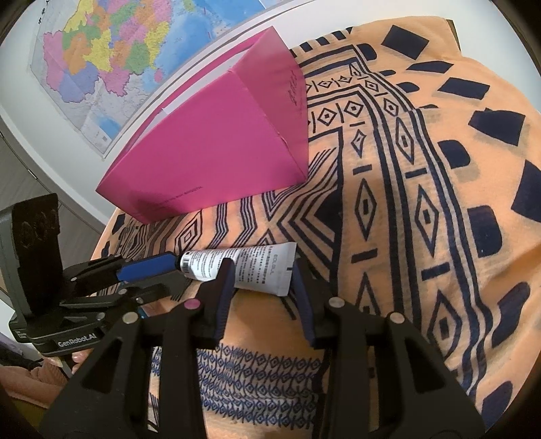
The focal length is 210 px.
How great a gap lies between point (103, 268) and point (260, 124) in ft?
0.590

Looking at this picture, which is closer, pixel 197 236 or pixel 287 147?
pixel 287 147

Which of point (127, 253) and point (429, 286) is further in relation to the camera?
point (127, 253)

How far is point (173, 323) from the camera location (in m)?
0.065

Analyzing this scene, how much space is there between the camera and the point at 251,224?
17.2 cm

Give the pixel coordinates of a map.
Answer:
[101,68]

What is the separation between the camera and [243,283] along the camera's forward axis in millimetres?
131

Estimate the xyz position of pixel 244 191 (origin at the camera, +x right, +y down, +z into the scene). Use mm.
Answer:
(-16, -19, 191)

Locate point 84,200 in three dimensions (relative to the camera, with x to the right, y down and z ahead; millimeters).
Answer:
(-1237, -84, 1051)

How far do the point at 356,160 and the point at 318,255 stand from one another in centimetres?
7.9

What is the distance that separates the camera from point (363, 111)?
0.179m

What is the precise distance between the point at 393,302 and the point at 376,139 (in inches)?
4.77

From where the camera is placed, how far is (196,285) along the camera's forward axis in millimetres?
164

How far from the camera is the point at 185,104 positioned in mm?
117

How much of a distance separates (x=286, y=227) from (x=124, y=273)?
0.143 meters

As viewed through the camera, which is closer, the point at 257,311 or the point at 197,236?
the point at 257,311

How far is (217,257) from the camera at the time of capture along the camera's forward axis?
0.146m

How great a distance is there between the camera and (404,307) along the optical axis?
0.076 meters
